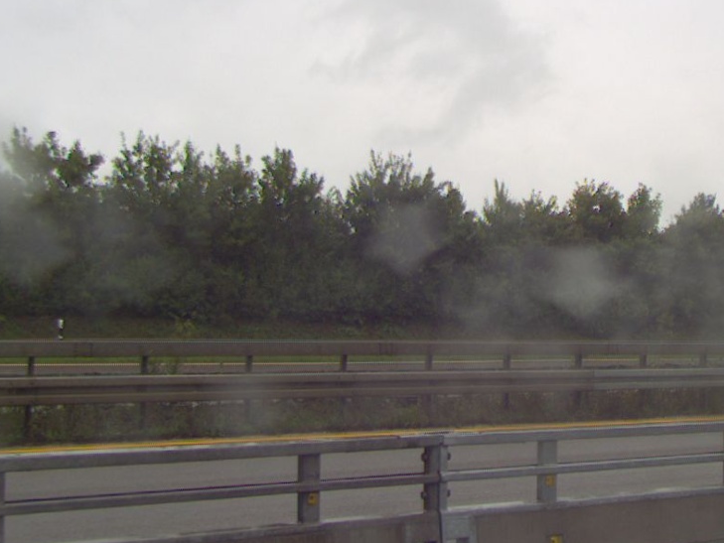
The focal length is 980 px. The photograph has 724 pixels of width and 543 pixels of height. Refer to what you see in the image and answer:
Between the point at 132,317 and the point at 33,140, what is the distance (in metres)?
6.86

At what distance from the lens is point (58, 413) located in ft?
39.4

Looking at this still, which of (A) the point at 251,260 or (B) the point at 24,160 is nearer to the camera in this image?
(B) the point at 24,160

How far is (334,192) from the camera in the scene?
42.7m

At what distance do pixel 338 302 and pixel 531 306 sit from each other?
913 cm

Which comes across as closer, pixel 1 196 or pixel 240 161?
pixel 1 196

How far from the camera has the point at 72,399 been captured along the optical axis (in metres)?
12.2

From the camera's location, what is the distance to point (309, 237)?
4155 centimetres

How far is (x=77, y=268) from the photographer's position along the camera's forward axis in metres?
36.8

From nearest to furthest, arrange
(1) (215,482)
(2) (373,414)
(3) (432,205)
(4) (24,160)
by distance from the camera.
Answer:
(1) (215,482)
(2) (373,414)
(4) (24,160)
(3) (432,205)

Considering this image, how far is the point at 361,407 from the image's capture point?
1351 centimetres

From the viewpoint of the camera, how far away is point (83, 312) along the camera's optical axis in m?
36.9

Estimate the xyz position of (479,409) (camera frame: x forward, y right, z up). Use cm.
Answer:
(1404, 172, -192)

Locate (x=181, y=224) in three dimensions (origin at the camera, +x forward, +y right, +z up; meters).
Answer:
(39.33, -6.97, 1.73)

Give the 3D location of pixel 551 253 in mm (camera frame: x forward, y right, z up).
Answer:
(45605, 9001, 800)

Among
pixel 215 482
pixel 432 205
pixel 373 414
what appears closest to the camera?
pixel 215 482

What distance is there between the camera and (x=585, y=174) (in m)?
48.2

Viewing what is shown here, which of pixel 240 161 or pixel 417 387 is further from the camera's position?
pixel 240 161

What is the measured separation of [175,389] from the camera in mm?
12258

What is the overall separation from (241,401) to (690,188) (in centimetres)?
4307

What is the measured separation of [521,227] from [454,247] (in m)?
3.56

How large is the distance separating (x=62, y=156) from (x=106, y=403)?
85.6ft

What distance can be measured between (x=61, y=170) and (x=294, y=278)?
9.53 m
